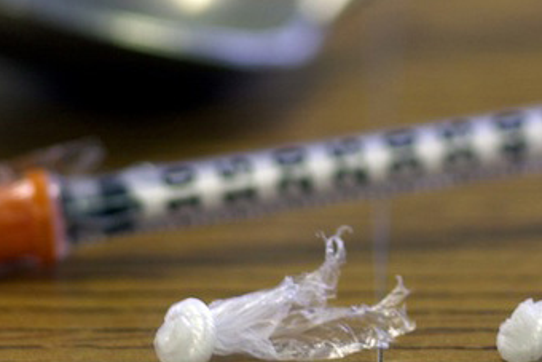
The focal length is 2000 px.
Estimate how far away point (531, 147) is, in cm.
20.0
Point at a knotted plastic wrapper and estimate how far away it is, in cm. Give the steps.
Location: (282, 322)
Edges: (155, 338), (404, 303)
Size in the image = sqrt((404 - 155)^2 + (338 - 303)^2) = 251 px
True size ≈ 2.1 cm
Distance = focal length * true size / size in the image = 2000 * 2.1 / 251 = 16.7 cm
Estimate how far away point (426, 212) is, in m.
0.199
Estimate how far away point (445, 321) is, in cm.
17.4
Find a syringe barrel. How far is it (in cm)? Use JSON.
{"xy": [426, 153], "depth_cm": 19.9}
